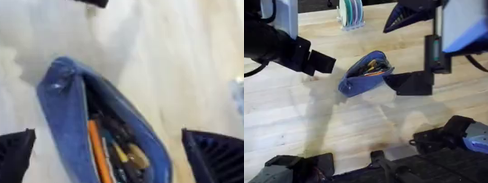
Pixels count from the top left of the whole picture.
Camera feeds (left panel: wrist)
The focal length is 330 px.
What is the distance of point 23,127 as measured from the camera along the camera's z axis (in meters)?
0.447

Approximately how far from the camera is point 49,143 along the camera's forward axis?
0.455 m

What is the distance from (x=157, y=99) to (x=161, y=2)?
181 millimetres

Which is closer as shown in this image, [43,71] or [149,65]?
[43,71]

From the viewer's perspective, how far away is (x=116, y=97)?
40.7cm

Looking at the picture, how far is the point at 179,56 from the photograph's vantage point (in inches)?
22.93

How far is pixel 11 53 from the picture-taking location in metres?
0.467

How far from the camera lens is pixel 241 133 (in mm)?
592

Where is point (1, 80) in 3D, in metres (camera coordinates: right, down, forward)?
(-0.168, -0.015, 0.452)

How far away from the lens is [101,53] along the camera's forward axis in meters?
0.523

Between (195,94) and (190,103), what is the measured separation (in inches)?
0.78

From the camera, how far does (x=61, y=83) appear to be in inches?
16.31

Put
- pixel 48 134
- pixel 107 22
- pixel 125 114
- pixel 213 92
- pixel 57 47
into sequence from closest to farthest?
pixel 125 114, pixel 48 134, pixel 57 47, pixel 107 22, pixel 213 92

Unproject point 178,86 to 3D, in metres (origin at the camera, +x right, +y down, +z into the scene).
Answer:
(0.095, -0.007, 0.564)

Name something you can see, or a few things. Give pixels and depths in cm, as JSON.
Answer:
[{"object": "bag", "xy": [75, 123], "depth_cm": 40.9}, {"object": "pens", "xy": [115, 163], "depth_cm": 45.2}]

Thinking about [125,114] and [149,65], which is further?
[149,65]

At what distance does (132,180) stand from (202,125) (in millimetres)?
172

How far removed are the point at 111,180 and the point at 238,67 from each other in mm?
337
